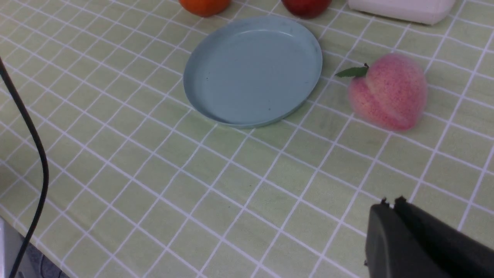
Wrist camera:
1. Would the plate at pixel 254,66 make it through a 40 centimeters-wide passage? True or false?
true
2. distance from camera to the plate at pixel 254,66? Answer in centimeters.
47.7 centimeters
